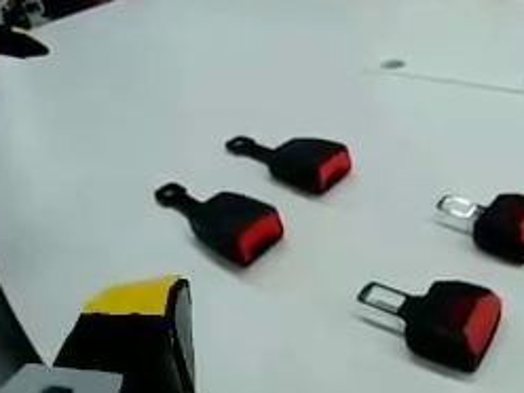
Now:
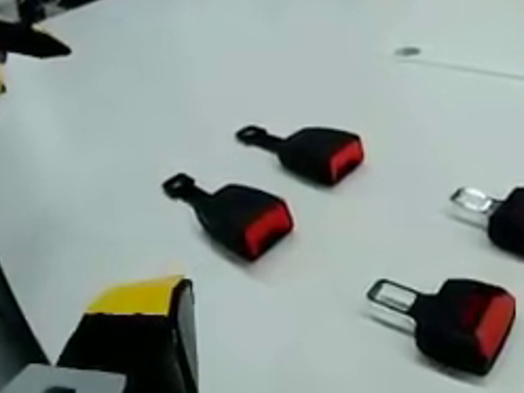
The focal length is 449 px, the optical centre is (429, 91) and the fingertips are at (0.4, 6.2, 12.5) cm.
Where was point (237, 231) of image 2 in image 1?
[230, 237]
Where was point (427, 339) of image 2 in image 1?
[417, 339]
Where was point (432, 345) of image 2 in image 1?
[421, 344]
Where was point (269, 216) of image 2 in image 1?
[261, 223]
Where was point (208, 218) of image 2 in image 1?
[200, 225]
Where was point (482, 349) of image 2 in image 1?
[470, 348]
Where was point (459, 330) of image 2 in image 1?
[448, 330]
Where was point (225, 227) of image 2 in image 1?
[217, 233]
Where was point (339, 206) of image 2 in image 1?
[328, 213]
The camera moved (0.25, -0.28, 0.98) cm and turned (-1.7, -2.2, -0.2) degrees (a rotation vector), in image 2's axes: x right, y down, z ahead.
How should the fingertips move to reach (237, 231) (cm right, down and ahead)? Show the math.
Same point in image 1: (230, 237)
Lens distortion: too large to triangulate
Depth by eye ≈ 28.6 cm
Right of the camera ≈ -13.6 cm
Down from the camera ≈ 9.9 cm
From the fingertips = (right, down, depth) - fingertips = (-13.6, 9.9, 28.6) - (0.4, 6.2, 12.5) = (-14.0, 3.7, 16.1) cm
Between the fingers? no
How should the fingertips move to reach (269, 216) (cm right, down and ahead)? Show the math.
Same point in image 1: (261, 223)
Lens distortion: too large to triangulate
Depth by eye ≈ 30.6 cm
Right of the camera ≈ -11.8 cm
Down from the camera ≈ 9.2 cm
From the fingertips = (right, down, depth) - fingertips = (-11.8, 9.2, 30.6) - (0.4, 6.2, 12.5) = (-12.2, 3.0, 18.1) cm
Between the fingers? no
